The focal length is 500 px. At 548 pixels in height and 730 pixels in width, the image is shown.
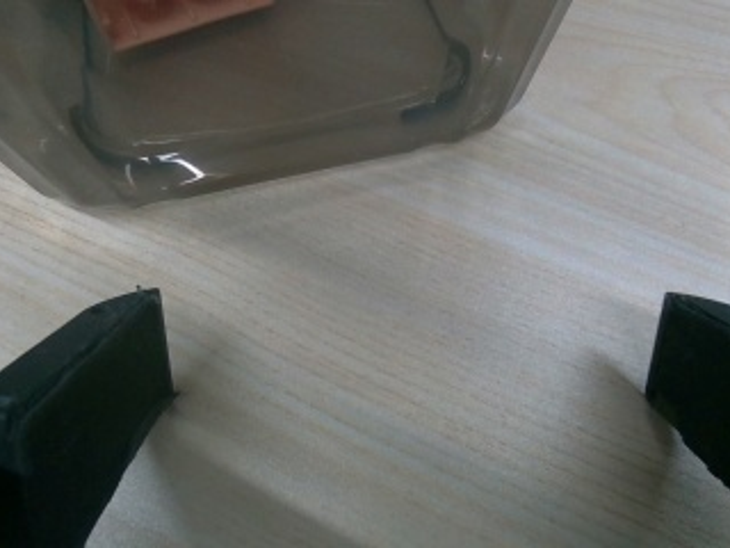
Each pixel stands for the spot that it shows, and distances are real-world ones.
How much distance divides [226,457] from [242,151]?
0.072 metres

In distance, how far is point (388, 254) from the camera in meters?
0.111

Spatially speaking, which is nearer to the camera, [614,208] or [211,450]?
[211,450]

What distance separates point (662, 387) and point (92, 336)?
3.56 inches

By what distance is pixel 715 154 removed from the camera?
12.6cm

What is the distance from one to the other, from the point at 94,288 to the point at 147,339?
42 mm

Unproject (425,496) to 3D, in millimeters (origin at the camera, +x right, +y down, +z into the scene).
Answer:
(11, 40, 89)

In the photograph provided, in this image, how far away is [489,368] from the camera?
10.0cm

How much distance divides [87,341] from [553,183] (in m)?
0.104

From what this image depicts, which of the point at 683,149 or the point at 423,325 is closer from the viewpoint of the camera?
the point at 423,325

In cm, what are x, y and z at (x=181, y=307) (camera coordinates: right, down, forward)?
(-3.9, 0.7, 10.5)

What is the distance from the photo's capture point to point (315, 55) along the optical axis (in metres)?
0.138

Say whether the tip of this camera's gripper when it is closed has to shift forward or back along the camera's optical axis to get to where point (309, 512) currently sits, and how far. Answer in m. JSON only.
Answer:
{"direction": "back", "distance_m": 0.025}

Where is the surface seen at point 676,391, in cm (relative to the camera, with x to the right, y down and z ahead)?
(5.0, 1.9, 7.9)

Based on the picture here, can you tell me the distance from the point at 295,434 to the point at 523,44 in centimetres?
12.0

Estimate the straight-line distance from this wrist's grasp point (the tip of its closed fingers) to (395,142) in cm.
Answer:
4.1

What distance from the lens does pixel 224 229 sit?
114 millimetres

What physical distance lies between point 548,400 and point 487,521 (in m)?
0.026

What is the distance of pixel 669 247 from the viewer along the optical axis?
113mm

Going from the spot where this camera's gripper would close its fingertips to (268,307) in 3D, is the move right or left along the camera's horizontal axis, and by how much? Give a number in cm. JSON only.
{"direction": "left", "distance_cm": 2.9}

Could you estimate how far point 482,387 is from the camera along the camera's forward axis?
0.098m

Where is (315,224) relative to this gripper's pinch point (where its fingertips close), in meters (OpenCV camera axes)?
(-0.020, -0.018, 0.002)

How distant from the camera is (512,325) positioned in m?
0.104

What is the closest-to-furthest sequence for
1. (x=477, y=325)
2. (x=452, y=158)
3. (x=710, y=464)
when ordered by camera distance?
(x=710, y=464) < (x=477, y=325) < (x=452, y=158)

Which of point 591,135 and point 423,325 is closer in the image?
point 423,325

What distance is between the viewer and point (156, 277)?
0.108 m

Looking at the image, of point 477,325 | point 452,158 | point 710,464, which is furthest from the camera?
point 452,158
